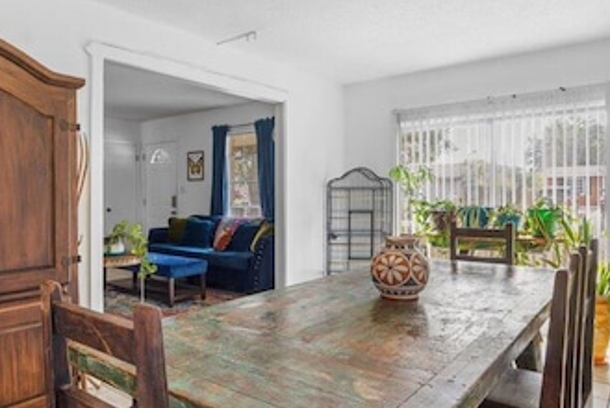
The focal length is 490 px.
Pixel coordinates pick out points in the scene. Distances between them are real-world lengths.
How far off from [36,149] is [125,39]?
1.40 meters

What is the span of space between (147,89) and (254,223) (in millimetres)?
2075

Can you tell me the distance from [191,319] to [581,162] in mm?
3787

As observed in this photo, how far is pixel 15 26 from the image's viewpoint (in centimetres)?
258

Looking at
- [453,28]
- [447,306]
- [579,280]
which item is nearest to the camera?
[579,280]

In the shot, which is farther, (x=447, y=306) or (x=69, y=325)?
(x=447, y=306)

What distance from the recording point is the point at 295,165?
476cm

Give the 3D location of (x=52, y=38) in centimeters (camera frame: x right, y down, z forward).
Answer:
(-149, -97, 275)

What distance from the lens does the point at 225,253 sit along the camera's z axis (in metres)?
5.90

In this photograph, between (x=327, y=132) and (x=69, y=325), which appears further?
(x=327, y=132)

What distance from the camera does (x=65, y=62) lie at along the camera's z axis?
2.80 metres

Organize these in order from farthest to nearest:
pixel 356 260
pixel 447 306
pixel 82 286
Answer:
pixel 356 260, pixel 82 286, pixel 447 306

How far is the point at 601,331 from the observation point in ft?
11.6

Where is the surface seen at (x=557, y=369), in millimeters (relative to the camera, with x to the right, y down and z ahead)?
(580, 389, 1179)

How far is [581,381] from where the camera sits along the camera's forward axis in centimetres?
182

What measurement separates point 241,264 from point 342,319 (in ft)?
13.7

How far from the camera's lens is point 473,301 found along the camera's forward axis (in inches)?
75.5

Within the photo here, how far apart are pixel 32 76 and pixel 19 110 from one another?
0.17 meters

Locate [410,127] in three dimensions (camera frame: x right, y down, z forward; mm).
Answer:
(1041, -771, 5055)

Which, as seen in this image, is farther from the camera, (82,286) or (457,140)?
(457,140)

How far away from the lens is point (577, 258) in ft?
4.41

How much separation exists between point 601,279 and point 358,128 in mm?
2671

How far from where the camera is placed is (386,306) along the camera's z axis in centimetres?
180
